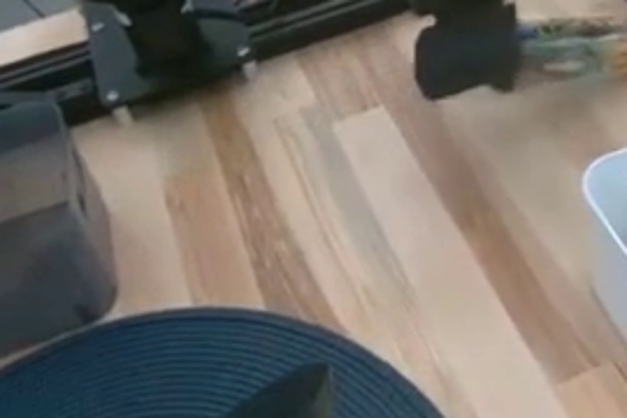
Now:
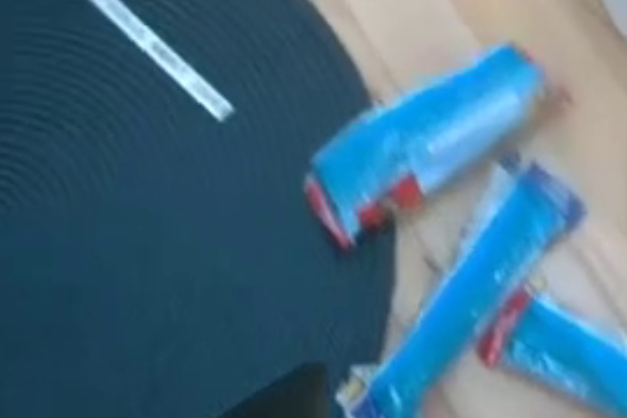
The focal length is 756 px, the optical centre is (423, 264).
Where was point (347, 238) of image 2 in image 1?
out of view
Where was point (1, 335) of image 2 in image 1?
out of view
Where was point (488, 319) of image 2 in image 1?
out of view
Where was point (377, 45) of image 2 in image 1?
out of view
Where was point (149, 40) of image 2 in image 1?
out of view
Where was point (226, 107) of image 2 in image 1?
out of view
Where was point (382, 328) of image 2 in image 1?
out of view
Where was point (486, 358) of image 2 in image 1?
out of view
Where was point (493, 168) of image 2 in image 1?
out of view
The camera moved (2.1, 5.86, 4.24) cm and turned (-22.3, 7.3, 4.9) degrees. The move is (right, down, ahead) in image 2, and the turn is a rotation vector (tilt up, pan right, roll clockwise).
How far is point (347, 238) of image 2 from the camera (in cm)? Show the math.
Same point in image 1: out of view, so can't triangulate
Depth ≈ 31.0 cm
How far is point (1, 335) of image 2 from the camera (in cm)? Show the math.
Same point in image 1: out of view, so can't triangulate
Depth ≈ 32.5 cm
